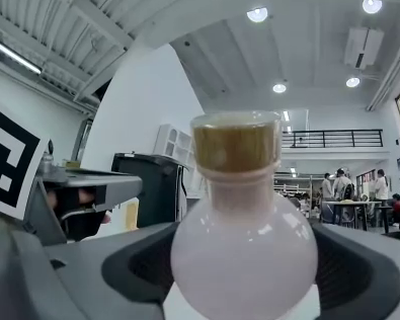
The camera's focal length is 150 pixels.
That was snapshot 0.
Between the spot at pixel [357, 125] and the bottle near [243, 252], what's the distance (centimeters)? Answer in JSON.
{"estimate_cm": 766}

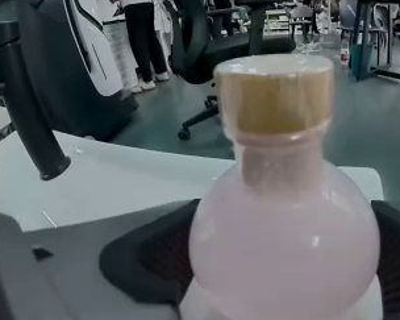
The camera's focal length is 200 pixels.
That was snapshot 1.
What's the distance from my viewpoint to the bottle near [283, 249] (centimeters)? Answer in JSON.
{"estimate_cm": 6}

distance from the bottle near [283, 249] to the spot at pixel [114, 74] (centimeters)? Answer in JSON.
{"estimate_cm": 155}

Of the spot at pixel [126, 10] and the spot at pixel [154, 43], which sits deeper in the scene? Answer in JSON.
{"estimate": "spot at pixel [154, 43]"}

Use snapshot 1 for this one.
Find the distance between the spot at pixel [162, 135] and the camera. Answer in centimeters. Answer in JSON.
{"estimate_cm": 124}

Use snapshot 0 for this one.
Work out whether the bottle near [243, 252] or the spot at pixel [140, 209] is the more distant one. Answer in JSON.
{"estimate": "spot at pixel [140, 209]"}

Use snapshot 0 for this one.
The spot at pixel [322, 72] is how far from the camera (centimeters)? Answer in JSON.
{"estimate_cm": 413}

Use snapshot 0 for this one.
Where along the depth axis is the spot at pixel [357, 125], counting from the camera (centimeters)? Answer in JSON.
{"estimate_cm": 403}

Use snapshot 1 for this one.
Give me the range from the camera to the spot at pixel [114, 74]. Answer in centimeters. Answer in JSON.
{"estimate_cm": 135}

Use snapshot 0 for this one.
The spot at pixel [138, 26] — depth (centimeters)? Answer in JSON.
{"estimate_cm": 164}

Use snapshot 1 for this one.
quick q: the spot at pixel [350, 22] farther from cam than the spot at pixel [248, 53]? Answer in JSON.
{"estimate": true}

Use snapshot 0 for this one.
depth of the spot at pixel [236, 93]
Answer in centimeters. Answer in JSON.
{"estimate_cm": 698}

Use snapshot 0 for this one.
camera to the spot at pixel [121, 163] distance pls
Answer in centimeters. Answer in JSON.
{"estimate_cm": 147}

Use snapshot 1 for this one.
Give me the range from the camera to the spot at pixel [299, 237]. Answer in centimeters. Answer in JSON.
{"estimate_cm": 5}

